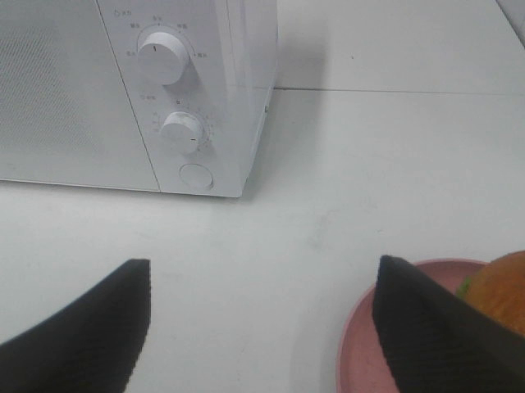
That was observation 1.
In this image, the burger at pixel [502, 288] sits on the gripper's right.
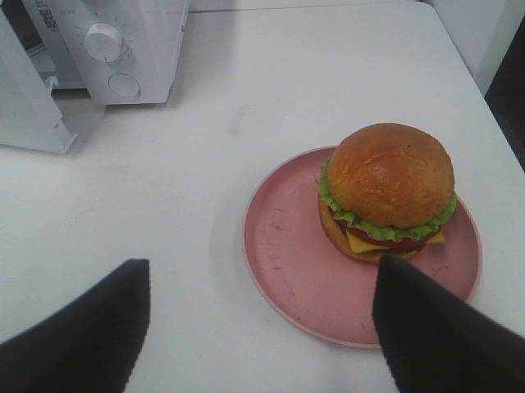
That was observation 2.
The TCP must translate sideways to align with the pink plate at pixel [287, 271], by 27 mm to the right.
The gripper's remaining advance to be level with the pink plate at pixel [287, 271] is 222 mm.
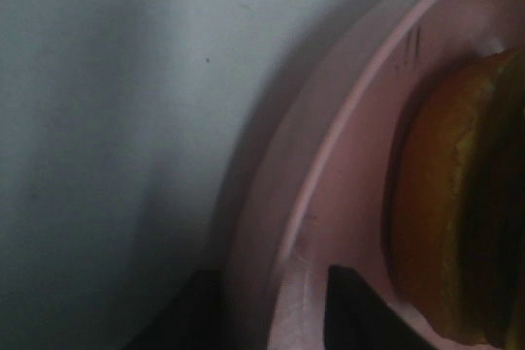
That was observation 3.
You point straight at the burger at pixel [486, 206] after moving 64 mm to the right and 12 mm up.
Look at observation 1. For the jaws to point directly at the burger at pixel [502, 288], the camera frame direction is down.
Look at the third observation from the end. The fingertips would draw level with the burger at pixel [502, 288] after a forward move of 124 mm.
